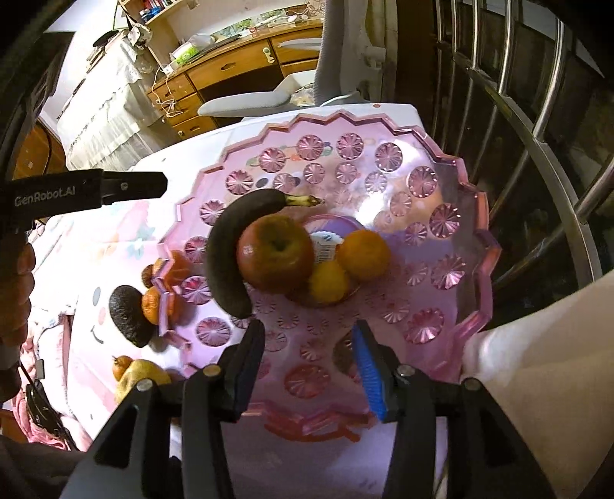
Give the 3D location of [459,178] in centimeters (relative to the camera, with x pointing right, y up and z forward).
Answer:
(11.8, 6.7, 14.6)

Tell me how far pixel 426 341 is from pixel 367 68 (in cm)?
58.6

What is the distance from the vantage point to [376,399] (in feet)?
0.235

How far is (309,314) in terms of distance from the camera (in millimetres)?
201

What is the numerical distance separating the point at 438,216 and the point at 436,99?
0.652 m

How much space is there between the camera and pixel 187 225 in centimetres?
20.6

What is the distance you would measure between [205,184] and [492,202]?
1.461ft

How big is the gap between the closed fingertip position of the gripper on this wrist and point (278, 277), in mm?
55

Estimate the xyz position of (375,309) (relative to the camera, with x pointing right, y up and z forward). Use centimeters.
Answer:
(5.3, -3.6, 17.7)

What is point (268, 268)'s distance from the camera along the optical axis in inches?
6.69

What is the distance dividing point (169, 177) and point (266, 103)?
235 millimetres

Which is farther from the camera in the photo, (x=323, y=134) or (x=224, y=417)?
(x=323, y=134)

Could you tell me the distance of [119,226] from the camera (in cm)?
36.2

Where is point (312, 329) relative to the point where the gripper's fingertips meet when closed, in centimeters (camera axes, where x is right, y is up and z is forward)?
(0.3, -1.9, 6.6)

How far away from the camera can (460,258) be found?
139 mm

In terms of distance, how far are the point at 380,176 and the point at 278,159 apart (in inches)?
4.26

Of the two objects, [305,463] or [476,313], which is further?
[305,463]

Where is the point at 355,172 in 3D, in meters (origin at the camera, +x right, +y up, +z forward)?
(0.048, 0.092, 0.222)

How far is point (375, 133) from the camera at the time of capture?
0.642 ft

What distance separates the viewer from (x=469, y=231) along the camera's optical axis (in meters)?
0.136

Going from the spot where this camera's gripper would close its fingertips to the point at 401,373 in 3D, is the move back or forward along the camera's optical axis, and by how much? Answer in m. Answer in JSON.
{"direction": "back", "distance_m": 0.056}

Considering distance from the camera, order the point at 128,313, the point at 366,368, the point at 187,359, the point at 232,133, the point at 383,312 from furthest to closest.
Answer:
the point at 232,133
the point at 128,313
the point at 383,312
the point at 187,359
the point at 366,368

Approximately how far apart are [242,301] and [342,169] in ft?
0.528

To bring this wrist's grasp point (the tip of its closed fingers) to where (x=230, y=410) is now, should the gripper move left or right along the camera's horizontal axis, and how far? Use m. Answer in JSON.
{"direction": "left", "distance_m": 0.026}

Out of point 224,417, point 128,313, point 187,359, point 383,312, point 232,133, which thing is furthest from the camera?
point 232,133

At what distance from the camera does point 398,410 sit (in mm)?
61
